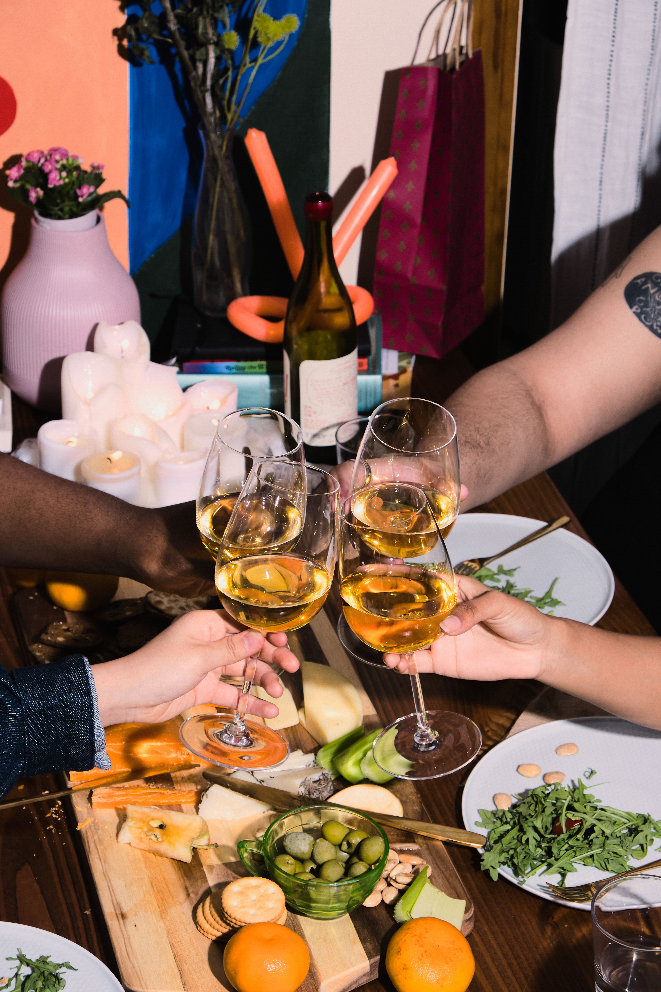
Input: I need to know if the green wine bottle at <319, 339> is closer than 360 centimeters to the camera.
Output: Yes
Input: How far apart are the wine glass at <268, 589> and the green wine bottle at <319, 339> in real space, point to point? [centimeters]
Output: Approx. 48.0 centimeters
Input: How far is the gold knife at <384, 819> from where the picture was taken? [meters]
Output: Approx. 1.070 meters
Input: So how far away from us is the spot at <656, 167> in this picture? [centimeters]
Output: Approx. 169.4 centimeters
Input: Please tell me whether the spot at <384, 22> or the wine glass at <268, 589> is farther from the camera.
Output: The spot at <384, 22>
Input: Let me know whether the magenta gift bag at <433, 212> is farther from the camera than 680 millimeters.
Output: Yes
